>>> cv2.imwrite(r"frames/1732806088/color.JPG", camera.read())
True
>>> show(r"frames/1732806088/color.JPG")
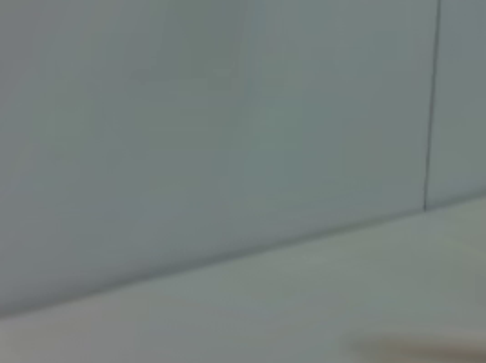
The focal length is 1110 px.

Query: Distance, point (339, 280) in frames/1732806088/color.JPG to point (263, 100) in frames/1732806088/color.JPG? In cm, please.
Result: 10.1 cm
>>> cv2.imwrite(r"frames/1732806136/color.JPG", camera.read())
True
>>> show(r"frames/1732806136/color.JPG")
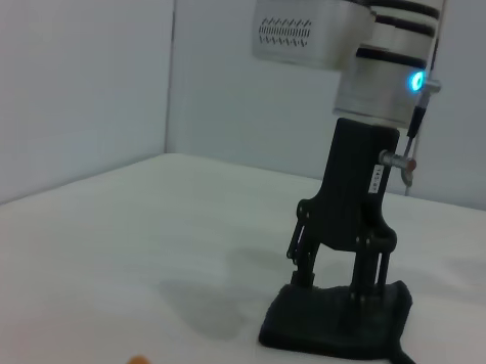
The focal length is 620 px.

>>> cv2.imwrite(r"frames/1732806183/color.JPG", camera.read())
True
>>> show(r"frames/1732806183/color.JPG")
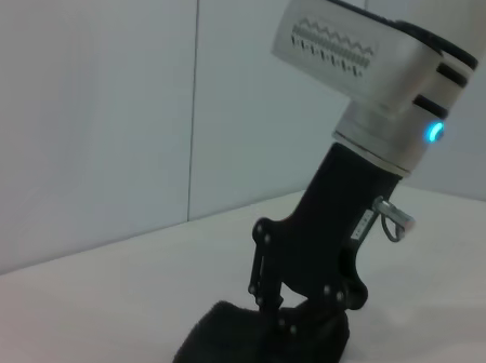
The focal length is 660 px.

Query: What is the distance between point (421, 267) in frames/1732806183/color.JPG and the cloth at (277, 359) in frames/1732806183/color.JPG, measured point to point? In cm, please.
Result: 31.5 cm
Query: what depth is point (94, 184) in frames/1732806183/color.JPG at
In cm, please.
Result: 65.9 cm
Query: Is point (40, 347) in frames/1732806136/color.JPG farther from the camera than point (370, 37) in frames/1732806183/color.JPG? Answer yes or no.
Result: Yes
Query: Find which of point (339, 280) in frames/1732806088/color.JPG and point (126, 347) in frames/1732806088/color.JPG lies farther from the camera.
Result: Point (339, 280) in frames/1732806088/color.JPG
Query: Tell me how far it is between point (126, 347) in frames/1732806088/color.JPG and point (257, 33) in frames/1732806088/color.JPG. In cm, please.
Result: 17.9 cm
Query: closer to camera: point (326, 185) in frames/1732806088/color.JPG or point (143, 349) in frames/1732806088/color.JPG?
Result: Point (143, 349) in frames/1732806088/color.JPG
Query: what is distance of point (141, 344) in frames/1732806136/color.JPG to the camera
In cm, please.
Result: 44.3 cm
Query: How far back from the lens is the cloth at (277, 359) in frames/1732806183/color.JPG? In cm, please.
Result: 41.5 cm
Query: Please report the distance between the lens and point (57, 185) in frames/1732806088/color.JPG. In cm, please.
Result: 50.5 cm
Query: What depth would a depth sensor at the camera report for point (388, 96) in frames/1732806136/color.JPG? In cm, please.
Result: 43.1 cm
